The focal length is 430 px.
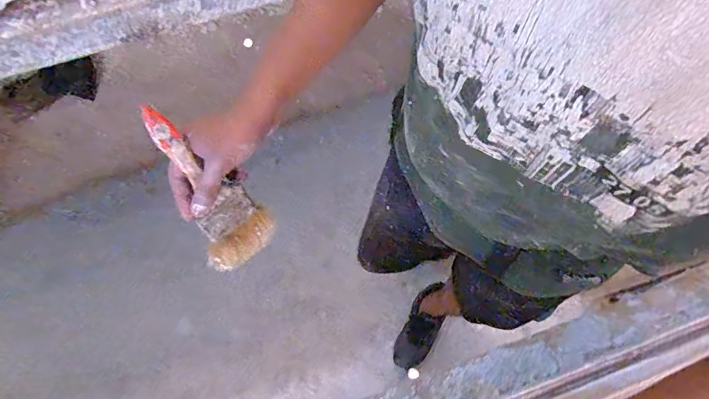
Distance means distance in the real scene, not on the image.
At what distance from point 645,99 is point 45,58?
3.194 ft

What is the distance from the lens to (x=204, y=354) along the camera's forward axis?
1341 millimetres

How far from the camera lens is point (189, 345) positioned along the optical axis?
1370 millimetres

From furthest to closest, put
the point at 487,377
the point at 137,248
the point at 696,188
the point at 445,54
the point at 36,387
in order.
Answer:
the point at 137,248
the point at 36,387
the point at 487,377
the point at 445,54
the point at 696,188

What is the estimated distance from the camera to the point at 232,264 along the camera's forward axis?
0.491 metres

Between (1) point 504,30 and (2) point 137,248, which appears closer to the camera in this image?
(1) point 504,30

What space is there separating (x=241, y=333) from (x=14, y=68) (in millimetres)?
899

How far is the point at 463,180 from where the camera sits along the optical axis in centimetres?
37.4

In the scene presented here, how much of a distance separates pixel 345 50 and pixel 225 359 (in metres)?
1.018

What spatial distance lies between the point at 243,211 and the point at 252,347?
95.4cm

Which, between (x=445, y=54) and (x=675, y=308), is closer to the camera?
(x=445, y=54)

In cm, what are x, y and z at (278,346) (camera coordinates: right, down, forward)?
(-22.9, 43.9, 130.1)

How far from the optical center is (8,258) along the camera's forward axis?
4.727 feet

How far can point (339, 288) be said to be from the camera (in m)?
1.390

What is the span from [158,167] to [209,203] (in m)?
1.335

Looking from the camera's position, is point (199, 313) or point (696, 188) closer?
point (696, 188)

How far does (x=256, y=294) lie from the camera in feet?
4.535

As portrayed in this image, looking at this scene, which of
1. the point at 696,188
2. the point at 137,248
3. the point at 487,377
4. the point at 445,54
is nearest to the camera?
the point at 696,188

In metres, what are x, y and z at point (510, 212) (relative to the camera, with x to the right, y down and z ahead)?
(0.134, 0.011, 0.371)

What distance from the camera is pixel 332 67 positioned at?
1.370m

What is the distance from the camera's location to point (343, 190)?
1.461m

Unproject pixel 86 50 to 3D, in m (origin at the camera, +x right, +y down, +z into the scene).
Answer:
(-0.520, -0.289, 0.842)
